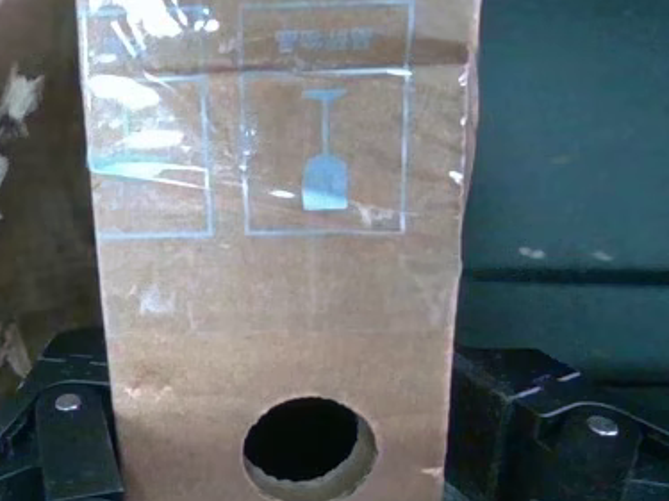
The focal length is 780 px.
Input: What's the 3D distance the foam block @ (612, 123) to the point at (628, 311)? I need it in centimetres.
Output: Around 7.0 centimetres.
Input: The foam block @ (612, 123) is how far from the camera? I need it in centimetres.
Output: That's 30.4 centimetres.
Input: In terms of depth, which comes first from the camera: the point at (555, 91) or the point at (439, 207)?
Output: Closer: the point at (439, 207)
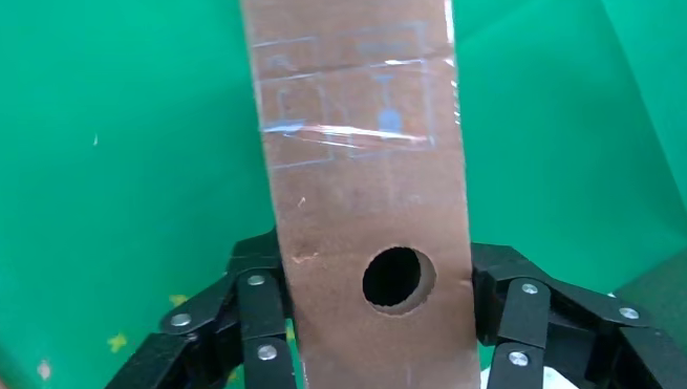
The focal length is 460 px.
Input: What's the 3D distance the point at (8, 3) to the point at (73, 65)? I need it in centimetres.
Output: Around 5.3 centimetres.
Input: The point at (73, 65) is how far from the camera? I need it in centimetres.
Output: That's 31.8 centimetres.
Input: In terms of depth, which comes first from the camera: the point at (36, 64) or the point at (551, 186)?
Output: Closer: the point at (36, 64)
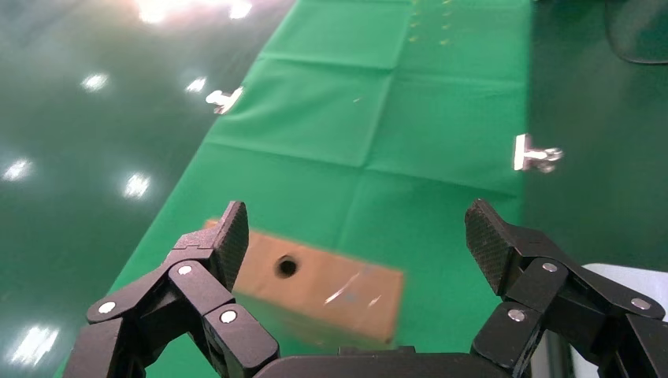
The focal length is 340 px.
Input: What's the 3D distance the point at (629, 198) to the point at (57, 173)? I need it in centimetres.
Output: Around 101.5 centimetres.
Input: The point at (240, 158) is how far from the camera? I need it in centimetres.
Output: That's 64.4 centimetres.
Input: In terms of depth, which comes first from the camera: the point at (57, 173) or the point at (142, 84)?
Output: Closer: the point at (57, 173)
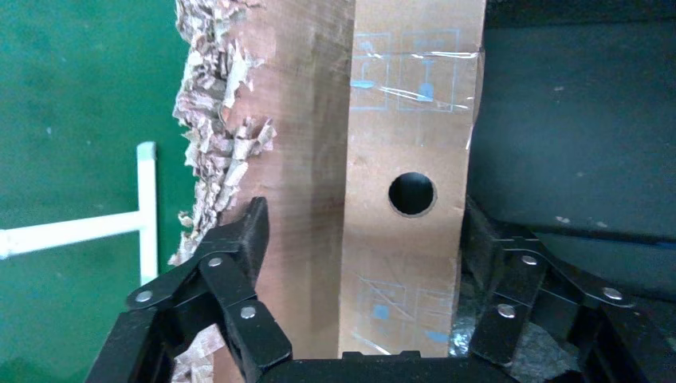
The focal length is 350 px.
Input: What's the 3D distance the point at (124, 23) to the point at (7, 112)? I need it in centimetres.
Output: Around 21.9 centimetres.
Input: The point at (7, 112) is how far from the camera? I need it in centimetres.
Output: That's 43.1 centimetres.
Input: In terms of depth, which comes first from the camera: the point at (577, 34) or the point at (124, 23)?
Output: Closer: the point at (577, 34)
